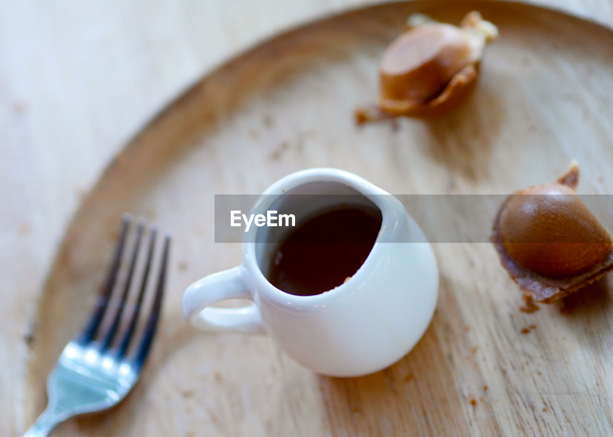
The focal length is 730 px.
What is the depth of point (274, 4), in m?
0.270
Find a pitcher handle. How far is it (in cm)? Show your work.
Pixel: (218, 294)
Endpoints: (185, 290), (261, 318)
Span in the image = √((261 − 185)² + (318 − 290)²) = 81 px
True span ≈ 1.9 cm
Depth = focal length × true span / span in the image = 730 × 1.9 / 81 = 17.1 cm
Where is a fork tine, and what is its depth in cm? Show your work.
Pixel: (125, 290)
Endpoints: (103, 350), (143, 222)
Span in the image = √((143 − 103)² + (350 − 222)²) = 134 px
True span ≈ 3.8 cm
Depth = focal length × true span / span in the image = 730 × 3.8 / 134 = 20.7 cm
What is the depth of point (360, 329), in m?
0.164
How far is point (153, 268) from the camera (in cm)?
22.0
